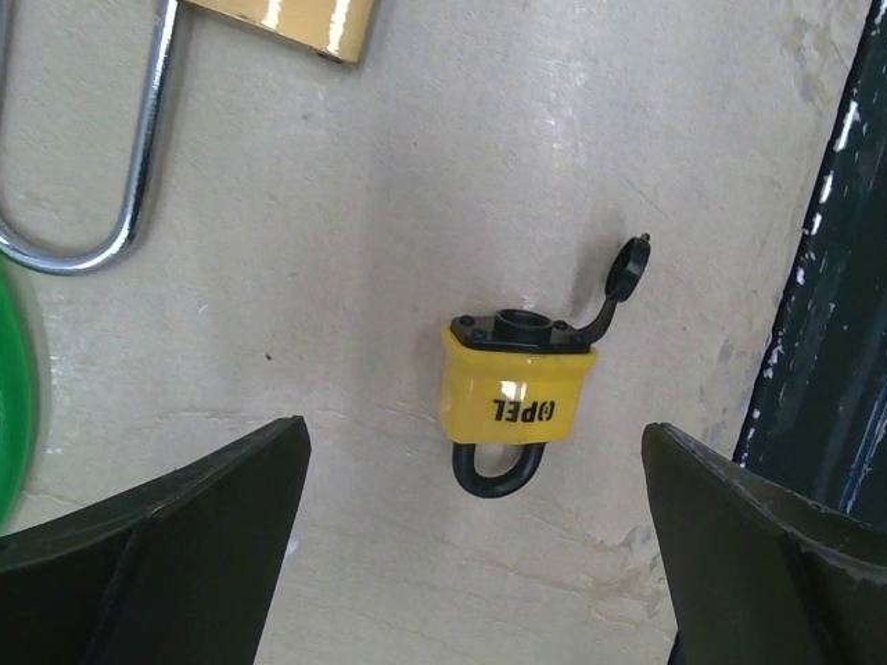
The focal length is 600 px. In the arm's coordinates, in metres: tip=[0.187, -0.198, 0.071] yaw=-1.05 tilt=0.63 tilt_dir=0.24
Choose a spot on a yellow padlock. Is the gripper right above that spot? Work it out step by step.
Yellow padlock: at (523, 356)
Spot straight below the gripper: (453, 387)
Error right in the picture ≈ 0.021 m
Error up in the picture ≈ 0.010 m
Picture right, in the arm's axes = (cos(yaw), sin(yaw)) = (cos(-1.05), sin(-1.05)) = (0.498, -0.867)
Picture up, in the arm's axes = (-sin(yaw), cos(yaw)) = (0.867, 0.498)
Move = error right × picture right + error up × picture up = 0.021 × (0.498, -0.867) + 0.010 × (0.867, 0.498) = (0.019, -0.013) m
Target = tip + move = (0.187, -0.198) + (0.019, -0.013) = (0.206, -0.211) m
Length of the move = √(0.019² + (-0.013)²) = 0.023 m
Lined up (within 0.02 m)? 0.023 ≥ 0.02, so no
